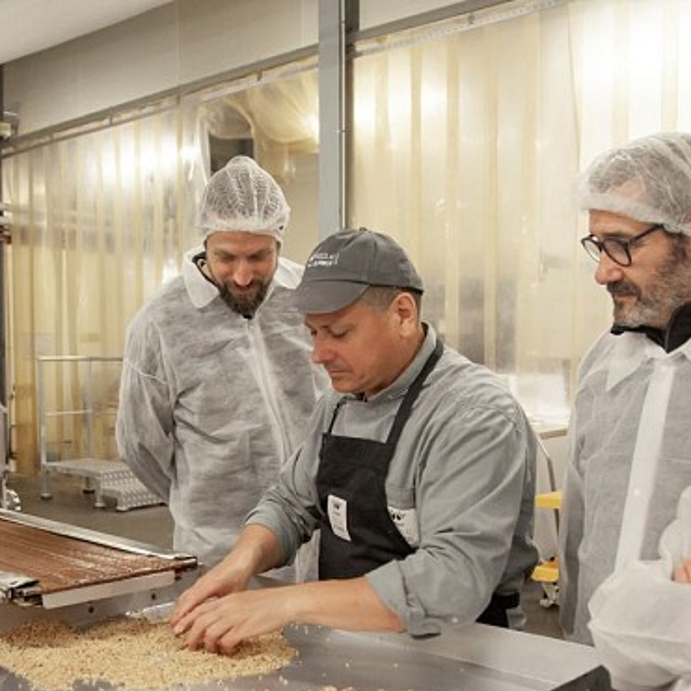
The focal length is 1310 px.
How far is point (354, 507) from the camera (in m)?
2.546
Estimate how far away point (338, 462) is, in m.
2.574
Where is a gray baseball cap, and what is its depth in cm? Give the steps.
Location: (352, 270)
Endpoints: (295, 291), (406, 256)
Size in pixels = √((406 − 295)² + (291 − 256)²) = 116 px
Actual size ≈ 21.7 cm
Depth = focal length × actual size / size in pixels = 1310 × 21.7 / 116 = 245.1 cm
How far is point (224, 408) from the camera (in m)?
3.246
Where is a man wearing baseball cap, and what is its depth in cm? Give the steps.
Location: (382, 475)
Endpoints: (349, 628), (405, 252)
Size in pixels = √((405 − 349)² + (628 − 252)²) = 380 px
Actual size ≈ 70.8 cm
Depth = focal length × actual size / size in pixels = 1310 × 70.8 / 380 = 244.1 cm
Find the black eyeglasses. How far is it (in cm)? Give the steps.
Location: (615, 246)
Endpoints: (587, 252), (662, 228)
Size in pixels = √((662 − 587)² + (252 − 228)²) = 79 px
Actual size ≈ 14.4 cm
Depth = focal length × actual size / size in pixels = 1310 × 14.4 / 79 = 238.8 cm
